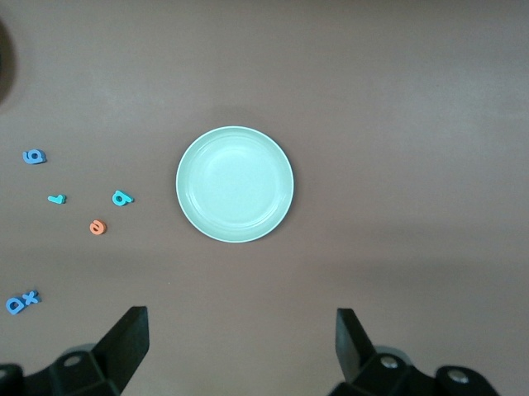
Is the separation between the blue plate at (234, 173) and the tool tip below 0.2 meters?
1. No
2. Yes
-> 1
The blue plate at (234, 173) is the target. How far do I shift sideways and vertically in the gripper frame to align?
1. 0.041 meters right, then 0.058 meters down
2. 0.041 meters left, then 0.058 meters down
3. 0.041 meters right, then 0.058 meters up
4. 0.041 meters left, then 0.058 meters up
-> 4
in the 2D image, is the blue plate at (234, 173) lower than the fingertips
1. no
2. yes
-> 1
